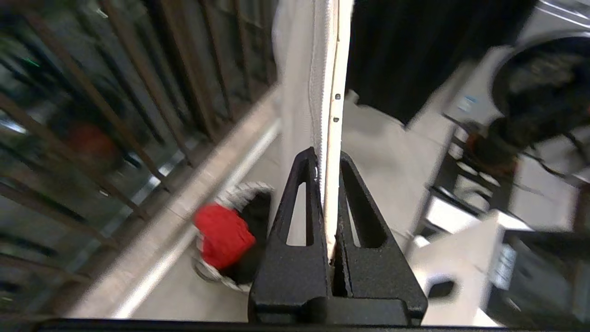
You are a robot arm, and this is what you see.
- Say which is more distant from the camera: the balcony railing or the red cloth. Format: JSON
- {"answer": "red cloth"}
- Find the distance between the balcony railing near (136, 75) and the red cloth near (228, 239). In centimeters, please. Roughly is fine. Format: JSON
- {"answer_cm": 56}
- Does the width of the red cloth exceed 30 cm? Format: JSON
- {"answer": false}
